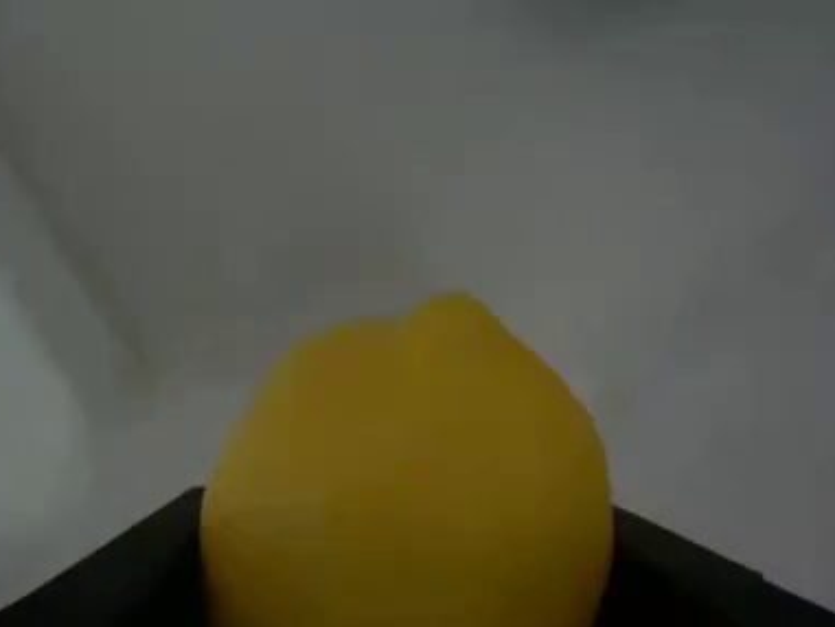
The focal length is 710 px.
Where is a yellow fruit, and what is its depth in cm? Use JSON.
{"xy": [408, 503], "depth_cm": 7.6}
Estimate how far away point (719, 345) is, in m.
0.26
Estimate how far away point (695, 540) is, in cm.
27.0
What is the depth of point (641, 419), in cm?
26.2
